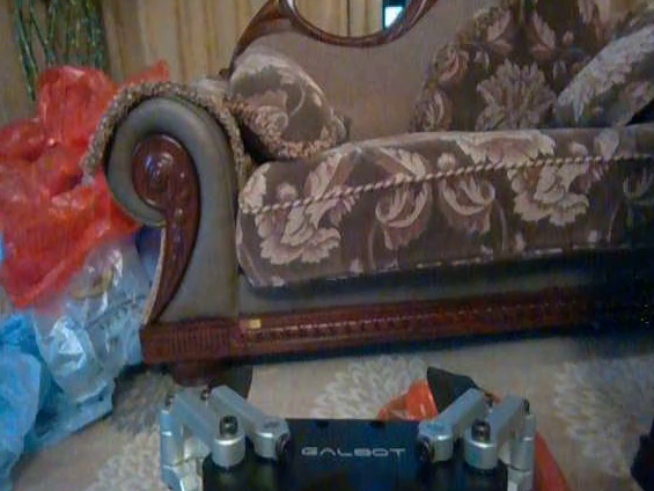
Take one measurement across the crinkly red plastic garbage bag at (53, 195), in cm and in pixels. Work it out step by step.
Physical span ≈ 68.6 cm
Opposite edges: (32, 304), (80, 67)
Span in the image = √((80 − 32)² + (304 − 67)²) = 242 px
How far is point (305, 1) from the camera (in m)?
2.187
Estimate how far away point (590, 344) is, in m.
1.122
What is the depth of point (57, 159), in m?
1.192
